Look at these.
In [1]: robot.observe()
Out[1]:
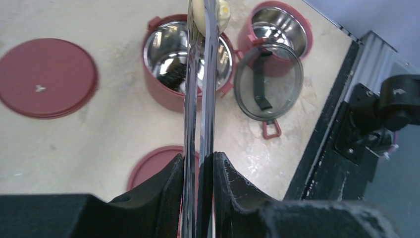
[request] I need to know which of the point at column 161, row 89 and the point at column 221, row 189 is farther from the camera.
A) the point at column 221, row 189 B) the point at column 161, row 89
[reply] B
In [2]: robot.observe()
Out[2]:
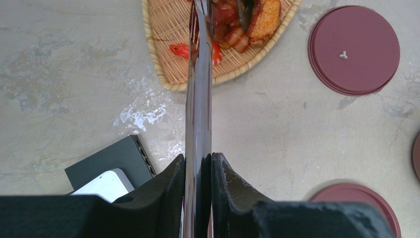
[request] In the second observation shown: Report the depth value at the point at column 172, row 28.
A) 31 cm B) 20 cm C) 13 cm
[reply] A
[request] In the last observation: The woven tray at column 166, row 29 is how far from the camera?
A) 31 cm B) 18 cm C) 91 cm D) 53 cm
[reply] A
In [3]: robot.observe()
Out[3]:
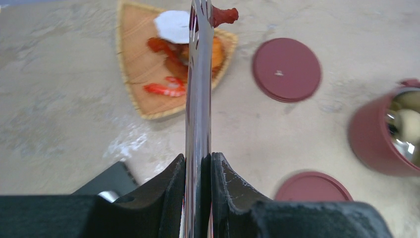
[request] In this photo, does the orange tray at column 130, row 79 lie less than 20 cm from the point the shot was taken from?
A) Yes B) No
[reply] B
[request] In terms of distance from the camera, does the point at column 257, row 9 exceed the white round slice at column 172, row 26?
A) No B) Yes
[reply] B
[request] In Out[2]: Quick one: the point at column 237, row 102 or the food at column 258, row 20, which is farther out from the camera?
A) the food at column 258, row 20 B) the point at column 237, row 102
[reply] B
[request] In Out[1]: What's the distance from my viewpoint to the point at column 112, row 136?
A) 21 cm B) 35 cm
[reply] B
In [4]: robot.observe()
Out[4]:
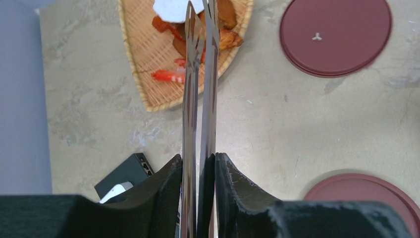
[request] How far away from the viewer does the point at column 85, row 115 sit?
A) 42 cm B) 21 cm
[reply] A
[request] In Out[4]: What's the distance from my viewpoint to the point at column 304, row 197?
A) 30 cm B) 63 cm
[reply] A
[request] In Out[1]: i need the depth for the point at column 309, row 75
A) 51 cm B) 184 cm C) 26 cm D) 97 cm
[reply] A
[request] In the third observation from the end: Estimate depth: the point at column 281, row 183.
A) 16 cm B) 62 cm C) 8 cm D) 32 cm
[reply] D
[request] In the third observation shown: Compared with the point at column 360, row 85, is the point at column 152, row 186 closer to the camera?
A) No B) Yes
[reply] B
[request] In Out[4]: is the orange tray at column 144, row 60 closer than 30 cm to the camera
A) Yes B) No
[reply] B
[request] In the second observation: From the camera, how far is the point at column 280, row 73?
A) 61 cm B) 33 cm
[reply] B
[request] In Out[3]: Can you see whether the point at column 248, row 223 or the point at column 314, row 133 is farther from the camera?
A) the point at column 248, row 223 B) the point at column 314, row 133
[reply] B
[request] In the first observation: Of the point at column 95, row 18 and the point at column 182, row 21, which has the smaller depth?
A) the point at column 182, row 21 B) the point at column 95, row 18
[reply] A
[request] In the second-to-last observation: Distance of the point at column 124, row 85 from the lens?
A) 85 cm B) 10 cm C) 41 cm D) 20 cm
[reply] C
